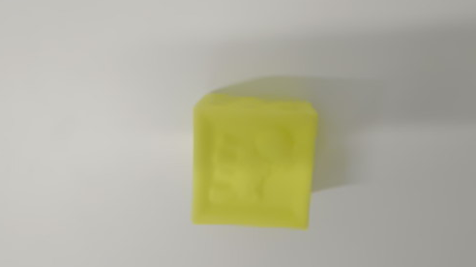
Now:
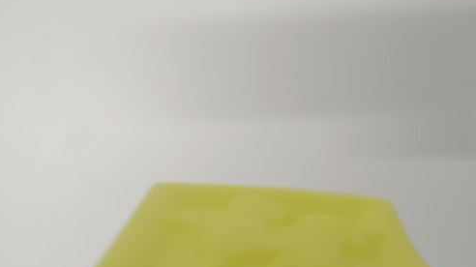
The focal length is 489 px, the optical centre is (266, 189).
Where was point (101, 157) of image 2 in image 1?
[87, 145]
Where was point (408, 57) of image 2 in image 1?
[390, 42]
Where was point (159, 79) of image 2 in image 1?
[143, 66]
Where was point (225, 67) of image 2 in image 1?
[209, 53]
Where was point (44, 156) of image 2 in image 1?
[30, 144]
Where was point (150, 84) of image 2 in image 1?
[135, 71]
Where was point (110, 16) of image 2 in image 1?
[95, 4]
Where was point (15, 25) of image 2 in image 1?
[2, 14]
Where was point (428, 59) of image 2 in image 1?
[409, 44]
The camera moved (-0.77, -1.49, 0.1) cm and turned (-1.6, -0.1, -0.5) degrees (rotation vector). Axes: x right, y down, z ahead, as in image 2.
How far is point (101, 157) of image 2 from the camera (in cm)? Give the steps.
Same point in image 1: (87, 145)
Lens distortion: small
Corrected for the turn = (87, 145) rotated by (1.6, 0.1, 0.5) degrees = (88, 130)
Parallax in y = 130 − 157 = -27 px
Pixels from centre = 130 − 189 = -59 px
Depth = (focal length × move down − pixels from centre × move ahead) ÷ parallax = (489 × (-1.49) − (-59) × 0.1) ÷ (-27) = (-728.61 − (-5.9)) ÷ (-27) = -722.71 ÷ (-27) = 26.8 cm
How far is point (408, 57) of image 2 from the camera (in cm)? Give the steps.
Same point in image 1: (390, 42)
Lens distortion: small
Corrected for the turn = (390, 42) rotated by (1.6, 0.1, 0.5) degrees = (393, 28)
Parallax in y = 28 − 57 = -29 px
Pixels from centre = 28 − 189 = -161 px
Depth = (focal length × move down − pixels from centre × move ahead) ÷ parallax = (489 × (-1.49) − (-161) × 0.1) ÷ (-29) = (-728.61 − (-16.1)) ÷ (-29) = -712.51 ÷ (-29) = 24.6 cm
